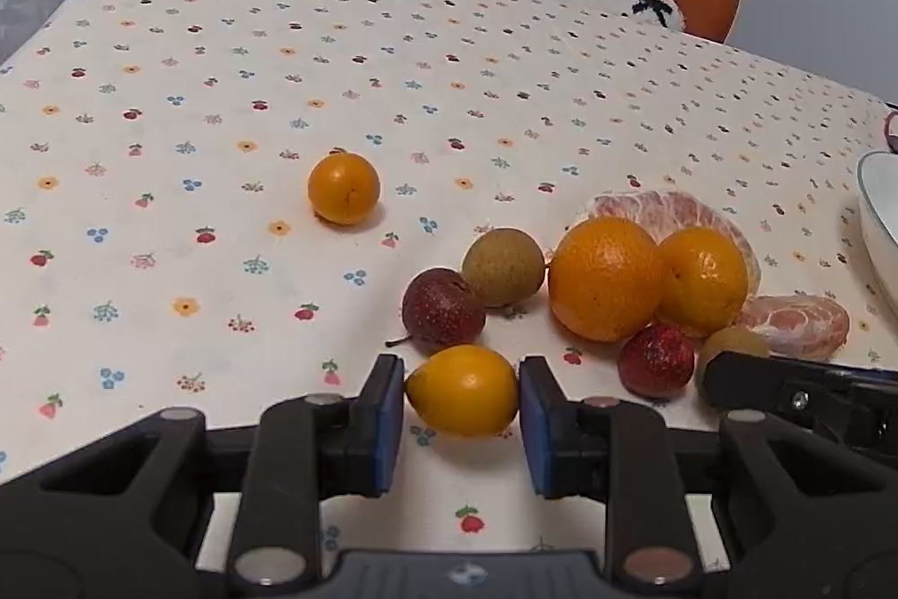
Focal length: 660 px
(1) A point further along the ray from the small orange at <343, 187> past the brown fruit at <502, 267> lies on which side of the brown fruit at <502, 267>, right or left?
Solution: right
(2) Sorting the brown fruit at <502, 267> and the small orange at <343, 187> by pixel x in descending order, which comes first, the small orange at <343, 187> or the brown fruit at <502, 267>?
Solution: the brown fruit
